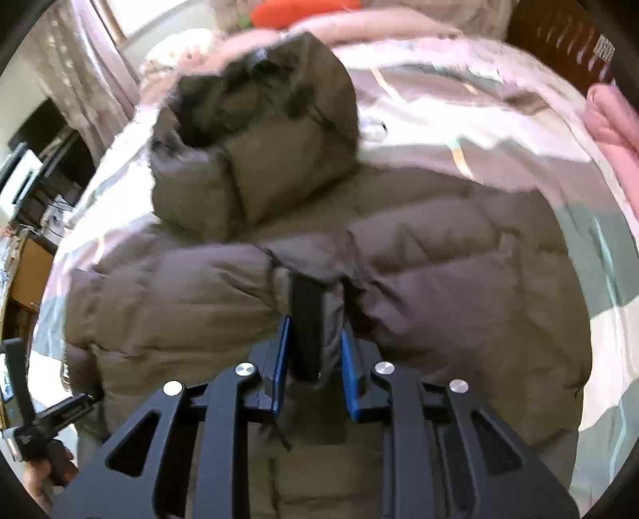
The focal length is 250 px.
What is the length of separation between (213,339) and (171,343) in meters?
0.035

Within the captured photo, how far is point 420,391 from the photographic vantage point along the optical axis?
67 millimetres

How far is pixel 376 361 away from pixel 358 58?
0.729 m

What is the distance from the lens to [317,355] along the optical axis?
109 millimetres

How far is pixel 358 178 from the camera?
0.807ft

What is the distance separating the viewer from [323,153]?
0.246 meters

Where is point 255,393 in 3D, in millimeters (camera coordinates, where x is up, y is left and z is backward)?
(-42, 19, -68)

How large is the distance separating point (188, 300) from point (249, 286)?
0.046 meters

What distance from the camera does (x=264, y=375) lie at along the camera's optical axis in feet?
0.241

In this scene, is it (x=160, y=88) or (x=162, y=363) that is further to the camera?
(x=160, y=88)

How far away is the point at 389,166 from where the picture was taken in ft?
0.797

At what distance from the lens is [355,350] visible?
0.285ft

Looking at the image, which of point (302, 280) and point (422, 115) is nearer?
point (302, 280)

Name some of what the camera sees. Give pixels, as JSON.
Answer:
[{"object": "pink blanket", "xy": [611, 119]}, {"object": "brown puffer jacket", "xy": [419, 263]}]

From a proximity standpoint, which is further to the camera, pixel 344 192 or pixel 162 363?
pixel 344 192

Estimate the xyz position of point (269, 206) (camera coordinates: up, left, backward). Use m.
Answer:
(0.053, 0.046, -0.235)

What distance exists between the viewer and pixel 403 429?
0.049m

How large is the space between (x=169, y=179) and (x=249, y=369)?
9.04 inches
